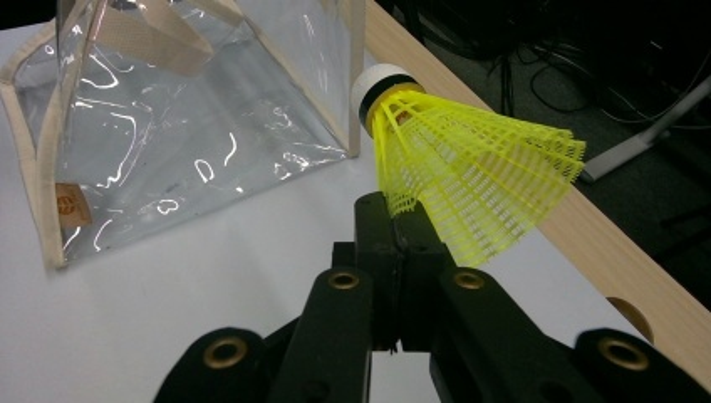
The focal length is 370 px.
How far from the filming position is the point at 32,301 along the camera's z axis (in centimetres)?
23.9

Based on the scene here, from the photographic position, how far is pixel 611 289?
316 mm

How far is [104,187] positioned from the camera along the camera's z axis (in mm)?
289

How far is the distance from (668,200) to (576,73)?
0.650m

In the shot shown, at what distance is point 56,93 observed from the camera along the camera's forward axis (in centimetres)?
23.6

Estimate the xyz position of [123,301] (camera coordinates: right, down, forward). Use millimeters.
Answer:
(-157, 68, 246)

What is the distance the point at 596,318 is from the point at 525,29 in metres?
1.566

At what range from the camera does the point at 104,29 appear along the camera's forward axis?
9.16 inches

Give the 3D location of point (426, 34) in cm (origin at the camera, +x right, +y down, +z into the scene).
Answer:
(31.2, -72.2, 157.7)

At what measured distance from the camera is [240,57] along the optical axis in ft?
1.301

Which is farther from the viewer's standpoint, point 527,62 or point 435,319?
point 527,62

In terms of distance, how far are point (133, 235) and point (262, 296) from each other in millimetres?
109

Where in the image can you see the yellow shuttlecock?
(470, 168)

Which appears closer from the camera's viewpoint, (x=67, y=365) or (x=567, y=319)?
(x=67, y=365)

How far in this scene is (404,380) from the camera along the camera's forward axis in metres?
0.240

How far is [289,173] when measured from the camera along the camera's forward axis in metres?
0.319

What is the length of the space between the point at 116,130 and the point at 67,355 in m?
0.187

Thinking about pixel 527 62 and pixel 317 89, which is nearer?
pixel 317 89
